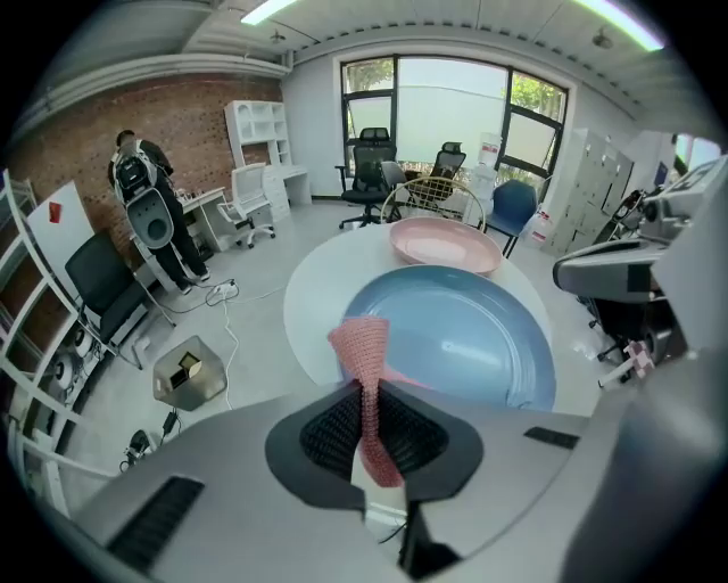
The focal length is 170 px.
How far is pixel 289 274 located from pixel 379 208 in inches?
51.31

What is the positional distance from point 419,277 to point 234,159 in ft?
10.460

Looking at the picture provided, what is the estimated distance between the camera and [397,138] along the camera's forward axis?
7.156ft

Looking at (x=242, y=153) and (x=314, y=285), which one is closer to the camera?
(x=314, y=285)

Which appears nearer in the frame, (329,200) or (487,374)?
(487,374)

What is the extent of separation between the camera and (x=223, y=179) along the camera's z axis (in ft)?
5.869

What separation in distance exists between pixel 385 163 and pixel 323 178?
227.1cm

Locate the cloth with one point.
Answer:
(366, 376)

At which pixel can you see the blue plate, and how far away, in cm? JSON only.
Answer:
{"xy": [466, 342], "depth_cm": 21.1}

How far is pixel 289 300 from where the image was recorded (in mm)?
280

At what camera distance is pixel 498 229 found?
1.203 meters

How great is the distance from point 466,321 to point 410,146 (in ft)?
10.392

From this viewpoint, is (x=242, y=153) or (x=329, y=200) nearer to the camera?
(x=242, y=153)

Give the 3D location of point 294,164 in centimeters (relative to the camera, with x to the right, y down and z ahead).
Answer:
(-138.8, -247.4, 267.1)

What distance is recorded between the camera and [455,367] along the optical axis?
193 millimetres

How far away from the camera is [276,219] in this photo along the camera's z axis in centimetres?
230.5

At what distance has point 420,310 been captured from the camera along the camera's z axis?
246 mm

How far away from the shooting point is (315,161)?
8.481 feet

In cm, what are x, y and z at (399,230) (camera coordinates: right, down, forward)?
(8.1, -15.8, 40.7)

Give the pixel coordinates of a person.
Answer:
(181, 241)
